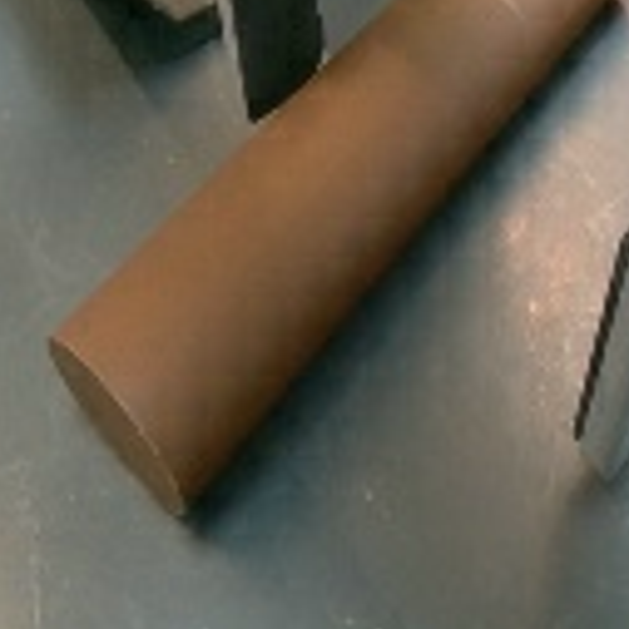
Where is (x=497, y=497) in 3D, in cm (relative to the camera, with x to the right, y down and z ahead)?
(3.1, 2.4, 12.9)

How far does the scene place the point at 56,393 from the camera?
15.0 cm

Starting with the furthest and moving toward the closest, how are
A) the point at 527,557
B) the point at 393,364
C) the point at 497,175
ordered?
the point at 497,175 → the point at 393,364 → the point at 527,557

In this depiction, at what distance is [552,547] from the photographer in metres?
0.124

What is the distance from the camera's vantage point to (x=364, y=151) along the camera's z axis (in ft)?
0.467

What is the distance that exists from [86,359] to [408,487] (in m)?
0.055

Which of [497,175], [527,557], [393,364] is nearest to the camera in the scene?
[527,557]

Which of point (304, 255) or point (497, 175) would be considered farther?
point (497, 175)

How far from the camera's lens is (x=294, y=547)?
0.129 m

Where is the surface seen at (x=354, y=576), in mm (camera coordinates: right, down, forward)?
(7, 32, 125)

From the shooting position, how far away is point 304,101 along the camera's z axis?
150 mm

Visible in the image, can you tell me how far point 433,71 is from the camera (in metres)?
0.151

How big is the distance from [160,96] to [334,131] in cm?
6.3

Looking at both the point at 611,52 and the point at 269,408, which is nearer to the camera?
the point at 269,408

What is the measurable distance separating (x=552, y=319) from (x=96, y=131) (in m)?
0.109

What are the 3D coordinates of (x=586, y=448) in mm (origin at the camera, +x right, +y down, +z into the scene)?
(45, 17, 124)

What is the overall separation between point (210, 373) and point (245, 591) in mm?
27

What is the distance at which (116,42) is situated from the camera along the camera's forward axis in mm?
203

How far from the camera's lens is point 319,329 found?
137mm

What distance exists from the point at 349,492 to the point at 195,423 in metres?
0.029

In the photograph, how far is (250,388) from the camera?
128 mm

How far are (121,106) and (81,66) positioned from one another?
0.056ft

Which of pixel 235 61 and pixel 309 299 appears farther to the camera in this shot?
pixel 235 61
